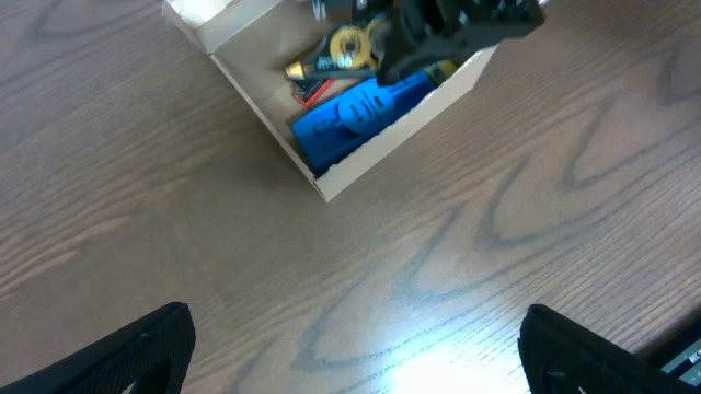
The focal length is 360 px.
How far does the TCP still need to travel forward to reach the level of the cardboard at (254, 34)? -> About 36.1 centimetres.
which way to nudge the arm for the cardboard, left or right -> Left.
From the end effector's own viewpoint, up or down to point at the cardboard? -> Up.
